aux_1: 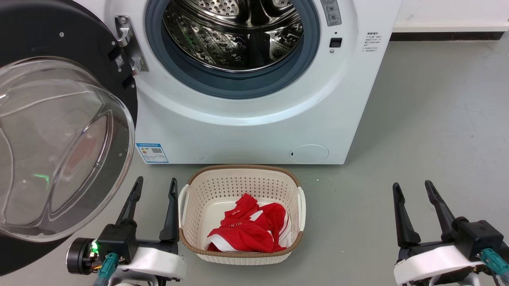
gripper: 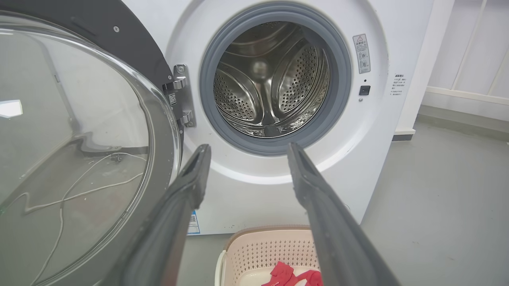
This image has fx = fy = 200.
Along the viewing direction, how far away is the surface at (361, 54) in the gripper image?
around 0.414 m
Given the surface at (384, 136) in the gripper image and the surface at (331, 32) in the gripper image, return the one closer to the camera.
the surface at (331, 32) in the gripper image
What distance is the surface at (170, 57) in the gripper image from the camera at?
around 0.400 m
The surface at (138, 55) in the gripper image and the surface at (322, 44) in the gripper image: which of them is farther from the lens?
the surface at (322, 44) in the gripper image
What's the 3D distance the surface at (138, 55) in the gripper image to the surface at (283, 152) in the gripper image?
around 0.376 m
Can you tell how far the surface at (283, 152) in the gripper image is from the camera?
around 0.517 m
